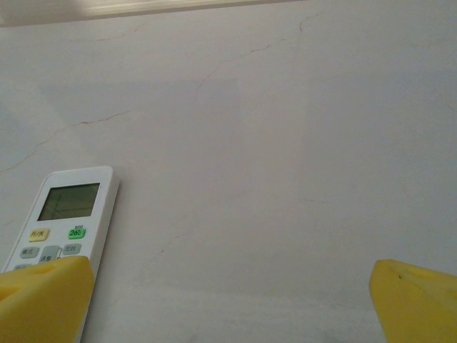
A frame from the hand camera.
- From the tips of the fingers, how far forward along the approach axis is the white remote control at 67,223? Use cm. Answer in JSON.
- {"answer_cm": 7.3}
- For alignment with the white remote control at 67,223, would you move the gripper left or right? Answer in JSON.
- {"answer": "left"}
